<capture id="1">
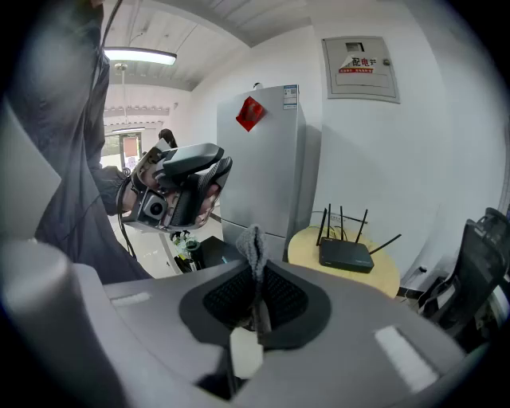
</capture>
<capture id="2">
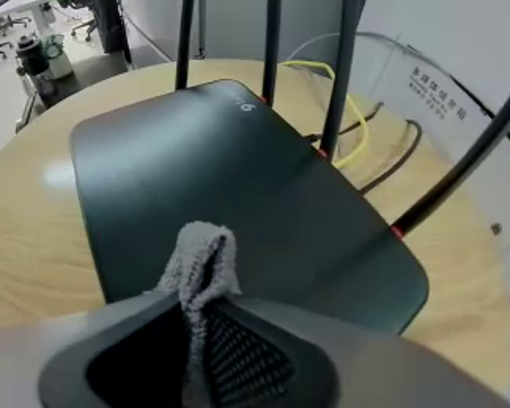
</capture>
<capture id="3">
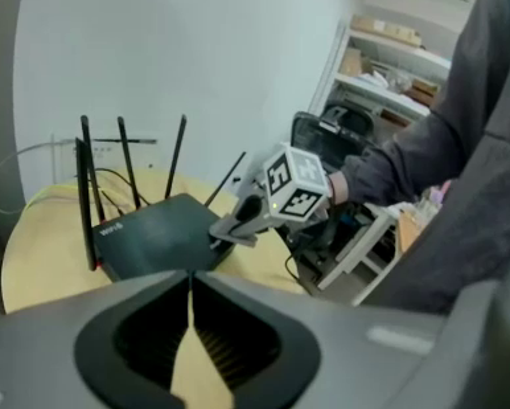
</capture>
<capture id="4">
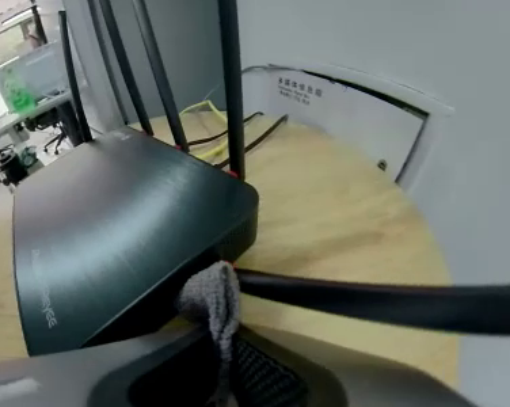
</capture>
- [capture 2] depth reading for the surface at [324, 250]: 141 millimeters
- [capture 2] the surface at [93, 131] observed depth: 153 millimeters
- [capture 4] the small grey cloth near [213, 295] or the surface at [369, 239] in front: the small grey cloth near [213, 295]
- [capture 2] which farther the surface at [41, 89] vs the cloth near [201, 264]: the surface at [41, 89]
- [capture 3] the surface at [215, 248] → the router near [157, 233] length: 107 millimeters
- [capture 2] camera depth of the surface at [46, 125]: 201 millimeters
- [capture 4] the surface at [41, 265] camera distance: 84 millimeters
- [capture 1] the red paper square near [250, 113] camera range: 563 millimeters
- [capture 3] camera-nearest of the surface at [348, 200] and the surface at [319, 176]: the surface at [319, 176]
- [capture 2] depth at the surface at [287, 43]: 457 millimeters
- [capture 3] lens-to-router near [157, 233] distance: 315 millimeters
